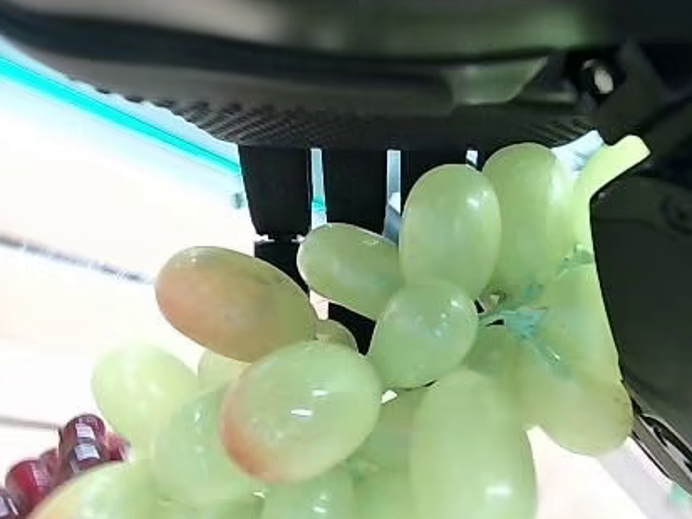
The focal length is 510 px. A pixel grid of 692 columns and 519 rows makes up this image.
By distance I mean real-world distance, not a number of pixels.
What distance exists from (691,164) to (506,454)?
0.048 metres

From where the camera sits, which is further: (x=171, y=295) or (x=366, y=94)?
(x=171, y=295)

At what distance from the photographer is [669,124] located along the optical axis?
58 mm

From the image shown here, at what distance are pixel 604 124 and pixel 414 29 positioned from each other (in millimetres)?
27

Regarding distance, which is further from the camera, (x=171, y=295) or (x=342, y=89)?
(x=171, y=295)

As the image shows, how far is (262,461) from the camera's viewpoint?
7.5cm

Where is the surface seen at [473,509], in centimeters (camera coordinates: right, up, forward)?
(1.9, -3.8, 7.3)

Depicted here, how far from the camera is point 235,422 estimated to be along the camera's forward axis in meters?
0.077

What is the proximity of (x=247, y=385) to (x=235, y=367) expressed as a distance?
2.6 centimetres

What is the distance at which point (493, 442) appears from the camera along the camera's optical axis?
0.077m

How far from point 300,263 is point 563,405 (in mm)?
57

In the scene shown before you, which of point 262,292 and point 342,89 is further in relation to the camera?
point 262,292

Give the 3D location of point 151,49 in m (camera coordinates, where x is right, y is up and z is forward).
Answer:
(-0.021, 0.022, 0.058)

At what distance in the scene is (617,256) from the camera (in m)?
0.072

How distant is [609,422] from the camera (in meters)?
0.083

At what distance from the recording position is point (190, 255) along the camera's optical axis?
0.091 metres

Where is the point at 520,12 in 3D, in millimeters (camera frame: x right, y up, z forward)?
(17, 24, 51)

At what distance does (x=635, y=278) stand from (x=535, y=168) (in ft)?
0.093

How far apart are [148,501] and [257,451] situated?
0.028 m

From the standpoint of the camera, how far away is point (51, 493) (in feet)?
0.551

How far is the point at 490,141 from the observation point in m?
0.076
